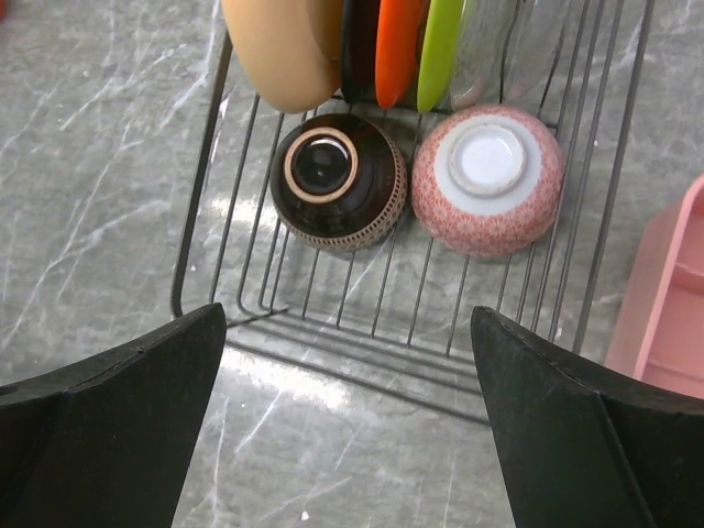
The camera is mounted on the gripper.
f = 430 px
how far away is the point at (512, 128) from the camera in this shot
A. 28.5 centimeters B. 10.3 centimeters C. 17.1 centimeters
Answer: A
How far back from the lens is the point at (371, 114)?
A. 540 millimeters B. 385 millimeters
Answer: B
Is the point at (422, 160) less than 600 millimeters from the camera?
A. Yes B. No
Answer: A
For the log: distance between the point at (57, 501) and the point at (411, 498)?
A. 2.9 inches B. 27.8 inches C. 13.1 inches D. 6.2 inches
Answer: C
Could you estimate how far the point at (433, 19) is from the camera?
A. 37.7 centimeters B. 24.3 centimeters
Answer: B
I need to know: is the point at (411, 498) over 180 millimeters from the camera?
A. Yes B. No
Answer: A
